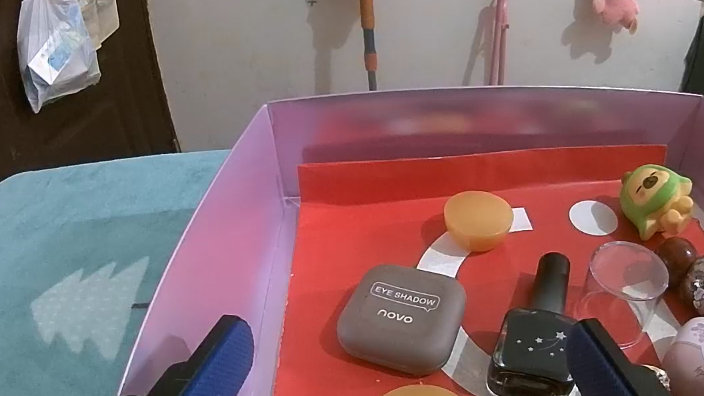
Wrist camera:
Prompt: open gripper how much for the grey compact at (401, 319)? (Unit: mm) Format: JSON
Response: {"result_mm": 47}

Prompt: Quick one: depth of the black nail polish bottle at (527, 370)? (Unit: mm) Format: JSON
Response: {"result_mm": 136}

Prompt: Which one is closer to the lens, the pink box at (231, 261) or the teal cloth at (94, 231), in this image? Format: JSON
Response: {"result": "pink box"}

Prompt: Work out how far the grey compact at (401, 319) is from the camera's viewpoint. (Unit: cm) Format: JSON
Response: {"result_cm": 16.1}

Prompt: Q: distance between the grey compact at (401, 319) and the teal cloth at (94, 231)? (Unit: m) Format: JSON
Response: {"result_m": 0.239}

